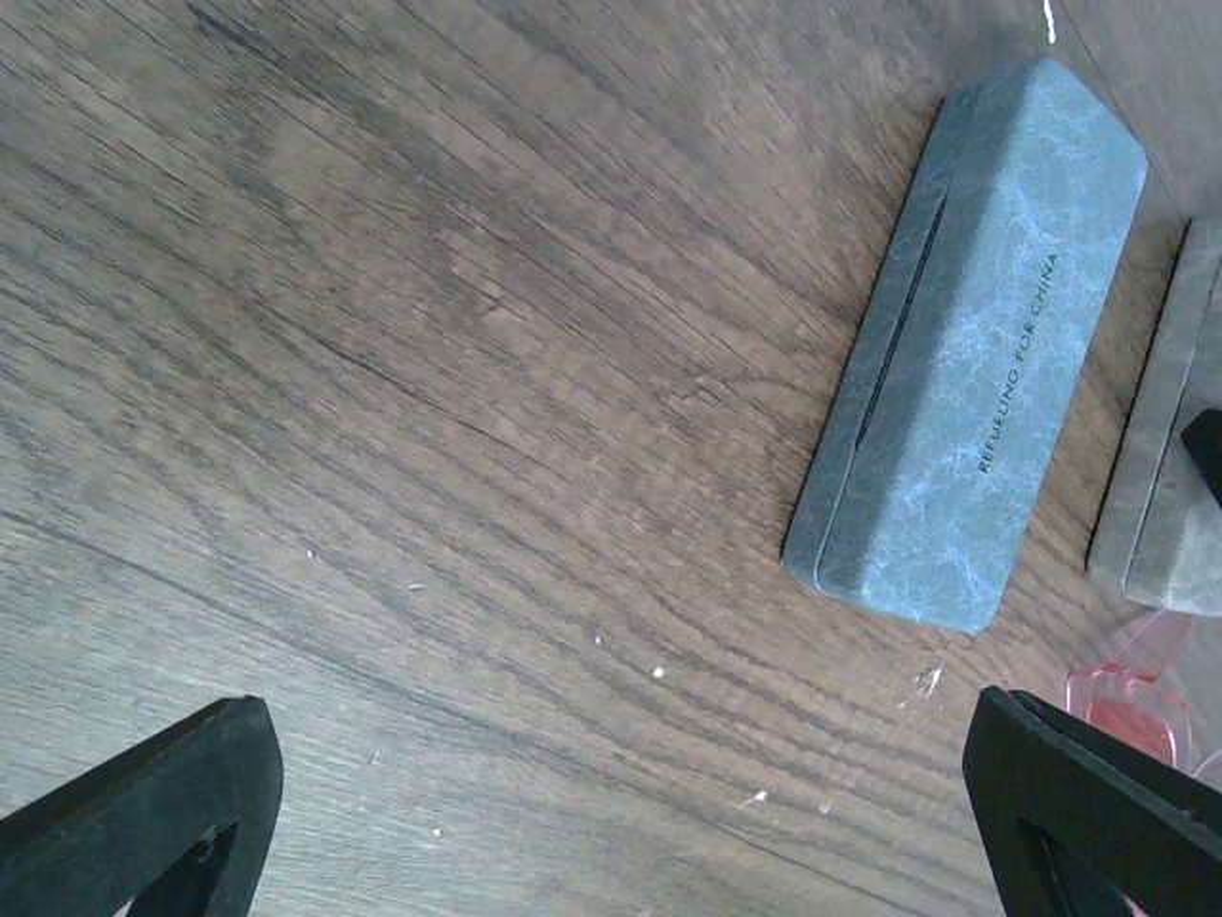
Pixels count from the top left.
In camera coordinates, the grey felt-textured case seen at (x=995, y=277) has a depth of 20.5 centimetres.
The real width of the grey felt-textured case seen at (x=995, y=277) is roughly 6.9 centimetres.
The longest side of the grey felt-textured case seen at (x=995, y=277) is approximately 15.8 centimetres.
